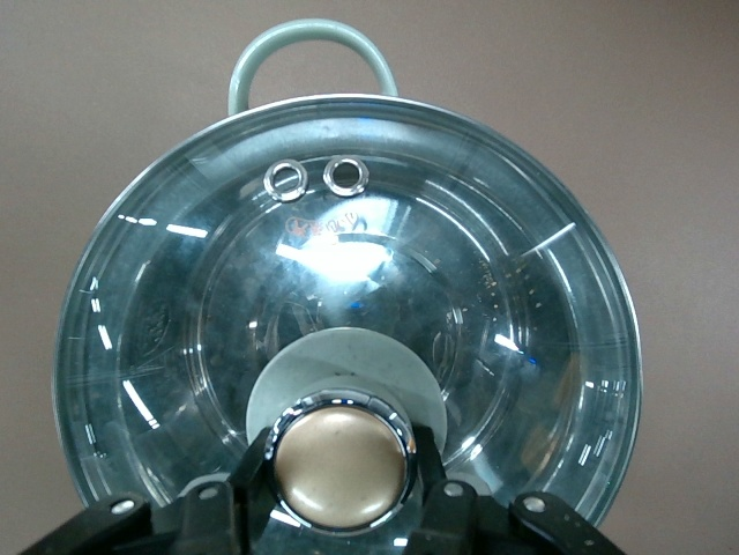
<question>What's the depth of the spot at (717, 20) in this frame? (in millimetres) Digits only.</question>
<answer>305</answer>
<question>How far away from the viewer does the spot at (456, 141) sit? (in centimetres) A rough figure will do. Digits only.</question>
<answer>18</answer>
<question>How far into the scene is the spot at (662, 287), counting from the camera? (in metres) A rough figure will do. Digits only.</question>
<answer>0.32</answer>
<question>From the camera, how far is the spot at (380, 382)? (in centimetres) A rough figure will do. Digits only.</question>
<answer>16</answer>
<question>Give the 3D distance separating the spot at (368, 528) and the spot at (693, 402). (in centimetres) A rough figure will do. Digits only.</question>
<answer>31</answer>
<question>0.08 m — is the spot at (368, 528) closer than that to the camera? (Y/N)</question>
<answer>N</answer>
